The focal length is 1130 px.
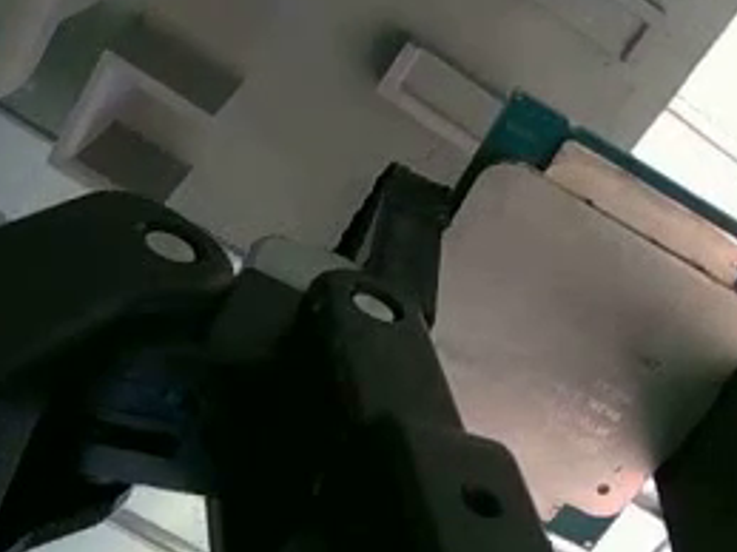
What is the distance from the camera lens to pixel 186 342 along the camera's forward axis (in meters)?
0.108

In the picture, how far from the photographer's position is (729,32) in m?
0.333

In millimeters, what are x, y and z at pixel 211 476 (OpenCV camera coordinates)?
(-15, 19, 109)

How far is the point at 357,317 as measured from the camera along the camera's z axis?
109mm

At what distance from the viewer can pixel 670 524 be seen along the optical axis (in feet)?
0.477

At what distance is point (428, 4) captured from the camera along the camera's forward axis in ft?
1.092

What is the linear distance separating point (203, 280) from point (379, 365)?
0.020 m

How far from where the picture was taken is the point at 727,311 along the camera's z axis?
14.2cm

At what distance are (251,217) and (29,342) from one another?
0.898ft

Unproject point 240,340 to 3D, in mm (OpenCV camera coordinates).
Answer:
(-12, 6, 110)

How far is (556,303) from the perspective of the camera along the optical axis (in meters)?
0.143

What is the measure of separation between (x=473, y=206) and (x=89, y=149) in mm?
216

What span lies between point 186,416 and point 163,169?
0.819 feet

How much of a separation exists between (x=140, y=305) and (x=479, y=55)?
0.812ft

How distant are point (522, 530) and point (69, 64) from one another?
298 millimetres

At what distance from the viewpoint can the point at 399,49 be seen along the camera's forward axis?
33.9 cm

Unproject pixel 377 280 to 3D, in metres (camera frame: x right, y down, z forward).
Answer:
(0.001, 0.001, 0.119)

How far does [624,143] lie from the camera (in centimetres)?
34.3
